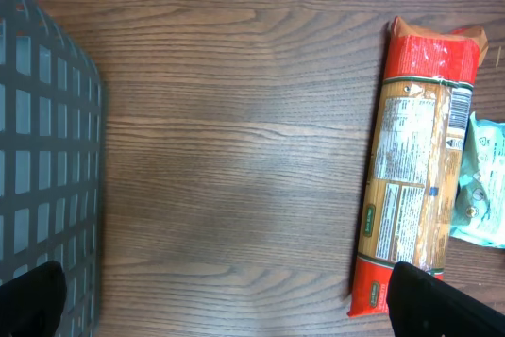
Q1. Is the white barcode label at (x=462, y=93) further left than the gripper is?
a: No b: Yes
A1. a

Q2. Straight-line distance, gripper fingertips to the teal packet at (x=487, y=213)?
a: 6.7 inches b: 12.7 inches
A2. b

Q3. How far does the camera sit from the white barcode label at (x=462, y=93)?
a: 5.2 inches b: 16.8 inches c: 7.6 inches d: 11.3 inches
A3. d

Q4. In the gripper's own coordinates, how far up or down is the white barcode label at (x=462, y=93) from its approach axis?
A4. up by 0.4 inches

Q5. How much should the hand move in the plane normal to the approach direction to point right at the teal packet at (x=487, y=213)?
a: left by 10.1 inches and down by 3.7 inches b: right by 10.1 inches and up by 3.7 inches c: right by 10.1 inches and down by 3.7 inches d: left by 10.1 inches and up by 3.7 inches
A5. c

